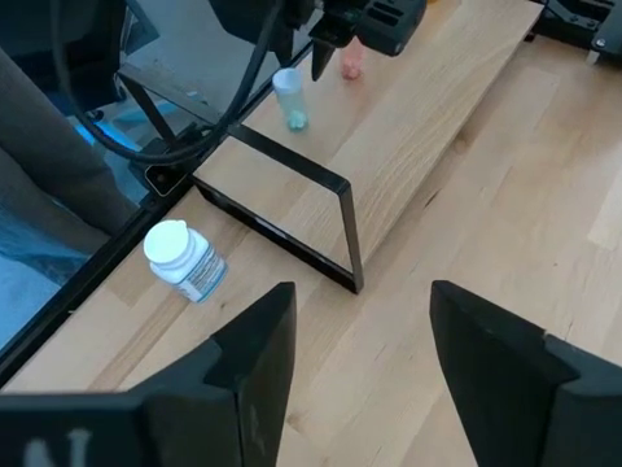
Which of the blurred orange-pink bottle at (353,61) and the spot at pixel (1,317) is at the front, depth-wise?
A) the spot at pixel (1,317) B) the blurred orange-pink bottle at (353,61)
B) the blurred orange-pink bottle at (353,61)
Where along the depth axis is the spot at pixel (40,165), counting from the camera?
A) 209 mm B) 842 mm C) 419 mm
B) 842 mm
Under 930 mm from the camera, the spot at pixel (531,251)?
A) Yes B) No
A) Yes
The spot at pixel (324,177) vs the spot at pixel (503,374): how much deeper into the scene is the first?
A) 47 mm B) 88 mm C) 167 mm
C) 167 mm
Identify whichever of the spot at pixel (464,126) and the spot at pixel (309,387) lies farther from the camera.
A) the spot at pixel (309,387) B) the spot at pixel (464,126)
B) the spot at pixel (464,126)
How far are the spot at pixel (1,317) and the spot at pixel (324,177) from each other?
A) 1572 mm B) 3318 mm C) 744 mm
A) 1572 mm
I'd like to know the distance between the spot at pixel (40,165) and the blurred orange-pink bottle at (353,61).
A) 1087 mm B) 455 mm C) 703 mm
C) 703 mm
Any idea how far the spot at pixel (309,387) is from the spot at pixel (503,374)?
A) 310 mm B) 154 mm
A) 310 mm
